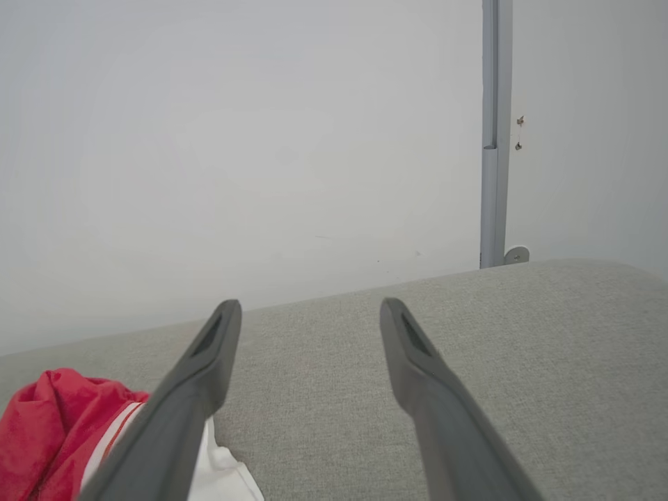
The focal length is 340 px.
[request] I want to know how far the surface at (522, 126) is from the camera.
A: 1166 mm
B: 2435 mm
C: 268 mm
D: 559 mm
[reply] D: 559 mm
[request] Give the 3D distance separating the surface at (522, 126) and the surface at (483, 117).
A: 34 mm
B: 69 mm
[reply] B: 69 mm
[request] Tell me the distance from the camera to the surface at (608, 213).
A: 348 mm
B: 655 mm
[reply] B: 655 mm
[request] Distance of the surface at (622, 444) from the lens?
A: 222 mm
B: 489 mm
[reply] A: 222 mm
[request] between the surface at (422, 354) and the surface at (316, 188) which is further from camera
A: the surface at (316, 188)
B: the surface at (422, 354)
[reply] A: the surface at (316, 188)
